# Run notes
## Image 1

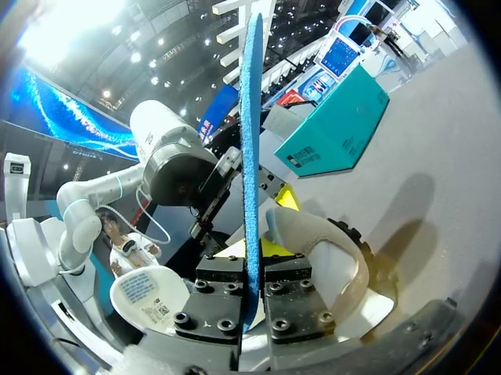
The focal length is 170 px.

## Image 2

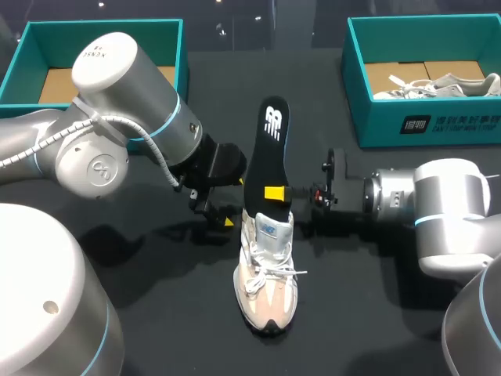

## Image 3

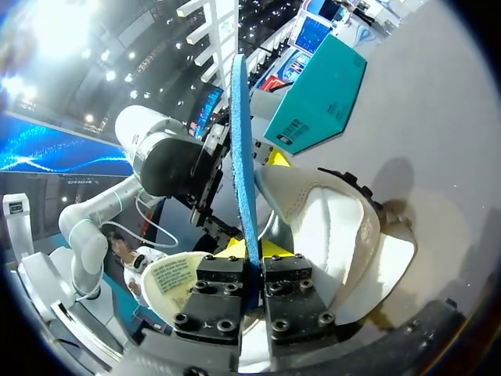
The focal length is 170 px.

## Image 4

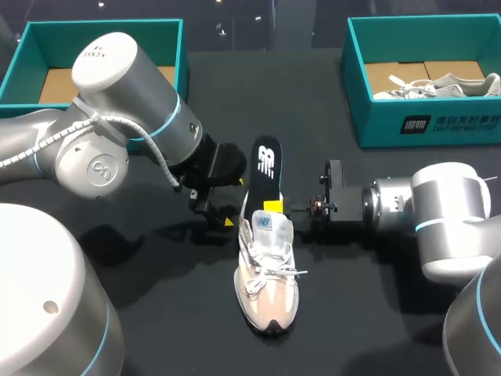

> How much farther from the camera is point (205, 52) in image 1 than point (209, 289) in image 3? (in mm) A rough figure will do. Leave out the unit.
4326
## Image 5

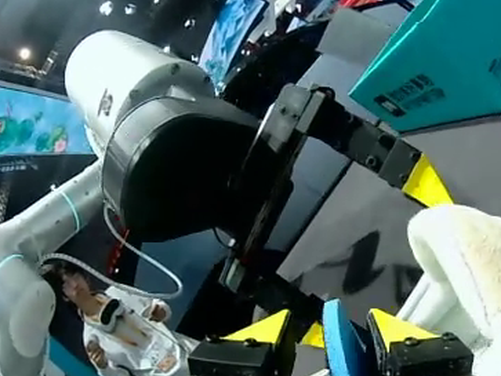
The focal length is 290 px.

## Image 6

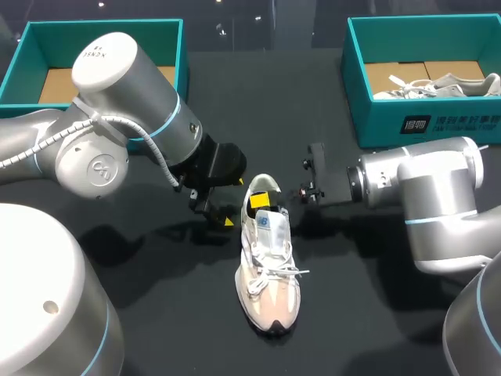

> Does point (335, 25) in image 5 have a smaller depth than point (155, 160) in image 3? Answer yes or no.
No
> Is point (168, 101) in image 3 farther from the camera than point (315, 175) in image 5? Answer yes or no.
Yes
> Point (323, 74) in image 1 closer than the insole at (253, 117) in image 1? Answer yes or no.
No
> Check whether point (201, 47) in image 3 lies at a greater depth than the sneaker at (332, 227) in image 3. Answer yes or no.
Yes
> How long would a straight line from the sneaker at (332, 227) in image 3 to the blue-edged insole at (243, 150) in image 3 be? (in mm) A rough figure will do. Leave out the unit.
62
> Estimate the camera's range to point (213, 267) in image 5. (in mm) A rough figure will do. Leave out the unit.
2674
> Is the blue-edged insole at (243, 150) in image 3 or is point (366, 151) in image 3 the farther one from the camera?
point (366, 151) in image 3
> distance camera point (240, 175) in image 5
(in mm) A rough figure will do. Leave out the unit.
164
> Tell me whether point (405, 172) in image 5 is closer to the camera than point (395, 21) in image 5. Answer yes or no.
Yes
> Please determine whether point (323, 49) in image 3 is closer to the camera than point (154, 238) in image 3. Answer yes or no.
Yes
